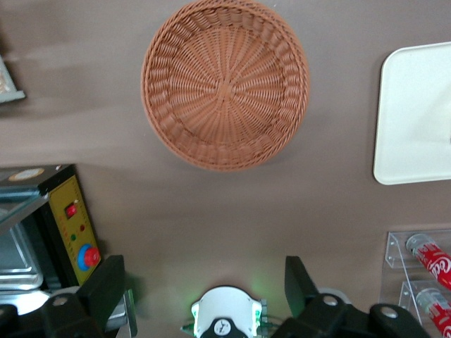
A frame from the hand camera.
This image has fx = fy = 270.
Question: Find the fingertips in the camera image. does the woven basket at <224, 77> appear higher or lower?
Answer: higher

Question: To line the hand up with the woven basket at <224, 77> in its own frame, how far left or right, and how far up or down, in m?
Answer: right: 0.009 m, up: 0.170 m

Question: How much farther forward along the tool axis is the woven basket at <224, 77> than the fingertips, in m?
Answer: about 0.375 m

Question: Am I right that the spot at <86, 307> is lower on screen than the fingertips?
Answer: yes

